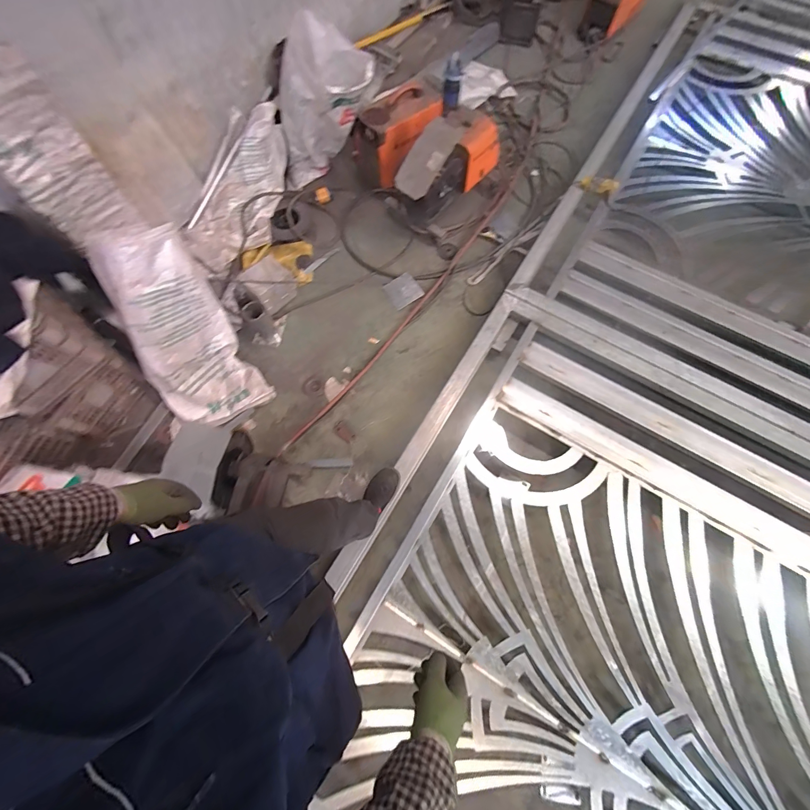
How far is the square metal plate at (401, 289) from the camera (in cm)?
171.9
